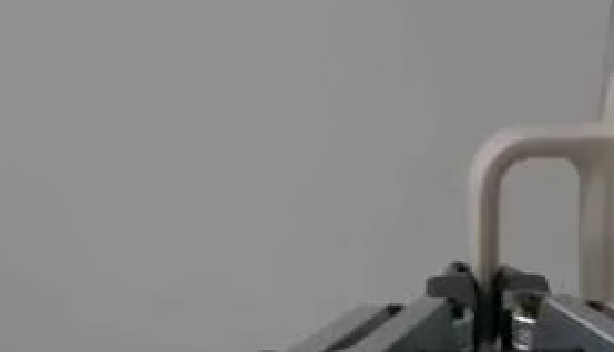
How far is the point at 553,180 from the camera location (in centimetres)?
50.2

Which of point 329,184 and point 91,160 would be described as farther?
point 91,160

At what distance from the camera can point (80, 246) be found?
1.947ft

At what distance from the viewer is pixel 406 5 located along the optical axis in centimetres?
50.3

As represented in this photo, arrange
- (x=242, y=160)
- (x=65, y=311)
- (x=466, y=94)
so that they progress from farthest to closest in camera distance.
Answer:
(x=65, y=311), (x=242, y=160), (x=466, y=94)

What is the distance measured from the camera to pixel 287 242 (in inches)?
21.48

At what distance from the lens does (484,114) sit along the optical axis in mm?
503

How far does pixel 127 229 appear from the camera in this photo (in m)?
0.582

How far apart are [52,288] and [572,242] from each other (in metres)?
0.393

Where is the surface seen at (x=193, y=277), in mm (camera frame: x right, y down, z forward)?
(-80, 74, 573)

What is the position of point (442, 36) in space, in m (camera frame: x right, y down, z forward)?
(0.095, -0.098, 0.500)

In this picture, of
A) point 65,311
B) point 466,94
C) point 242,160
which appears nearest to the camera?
point 466,94

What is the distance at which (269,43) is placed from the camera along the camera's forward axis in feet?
1.741

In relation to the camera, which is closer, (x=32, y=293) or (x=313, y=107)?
(x=313, y=107)

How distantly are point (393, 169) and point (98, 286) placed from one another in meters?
0.244

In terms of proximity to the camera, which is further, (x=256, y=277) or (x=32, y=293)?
(x=32, y=293)

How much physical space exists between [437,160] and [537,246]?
0.095m

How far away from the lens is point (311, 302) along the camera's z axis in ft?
1.804

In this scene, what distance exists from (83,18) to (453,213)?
30.6 centimetres

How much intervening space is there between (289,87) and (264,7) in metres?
0.059

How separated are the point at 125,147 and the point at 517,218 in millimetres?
293

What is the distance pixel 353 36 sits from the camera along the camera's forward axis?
51.4 centimetres

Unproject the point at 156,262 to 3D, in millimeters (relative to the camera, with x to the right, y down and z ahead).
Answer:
(-108, 63, 580)
